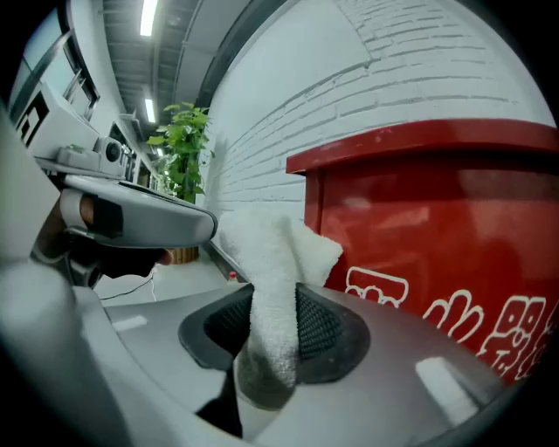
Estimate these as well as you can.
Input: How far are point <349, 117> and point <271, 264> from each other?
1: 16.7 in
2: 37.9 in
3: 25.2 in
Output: 1: 16.7 in
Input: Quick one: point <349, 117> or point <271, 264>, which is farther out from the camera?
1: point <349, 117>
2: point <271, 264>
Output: 1: point <349, 117>
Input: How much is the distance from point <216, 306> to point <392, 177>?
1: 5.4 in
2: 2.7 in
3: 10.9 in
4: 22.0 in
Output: 1: 5.4 in
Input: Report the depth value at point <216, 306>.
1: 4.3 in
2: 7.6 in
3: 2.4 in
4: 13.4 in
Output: 3: 2.4 in
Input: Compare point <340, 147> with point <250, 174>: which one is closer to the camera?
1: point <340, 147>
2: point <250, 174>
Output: 1: point <340, 147>
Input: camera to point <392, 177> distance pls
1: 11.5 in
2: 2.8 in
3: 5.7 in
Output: 2: 2.8 in
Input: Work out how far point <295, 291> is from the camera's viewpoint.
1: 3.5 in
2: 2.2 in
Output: 1: 3.5 in
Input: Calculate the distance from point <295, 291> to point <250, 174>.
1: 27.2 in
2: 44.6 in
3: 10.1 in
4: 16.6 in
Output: 1: 27.2 in
